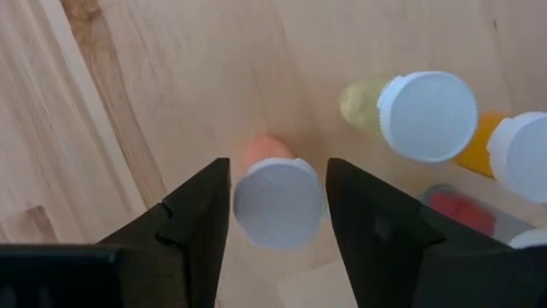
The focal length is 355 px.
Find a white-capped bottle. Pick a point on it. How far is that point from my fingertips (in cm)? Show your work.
Where the fingertips would meet: pixel (284, 175), depth ≈ 11.0 cm
White-capped bottle: pixel (277, 201), depth ≈ 10.1 cm
Forward = object depth − fingertip depth = 10.1 − 11.0 = -0.9 cm
Right of the fingertips ≈ -0.3 cm
Down from the fingertips ≈ 0.6 cm
Straight-line distance = √(forward² + right² + down²) = √((-0.9)² + (-0.3)² + 0.6²) = 1.1 cm
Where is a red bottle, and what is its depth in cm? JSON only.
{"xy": [466, 210], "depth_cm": 15.3}
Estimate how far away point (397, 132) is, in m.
0.10
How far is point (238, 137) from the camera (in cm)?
16.9
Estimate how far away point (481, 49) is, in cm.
16.8
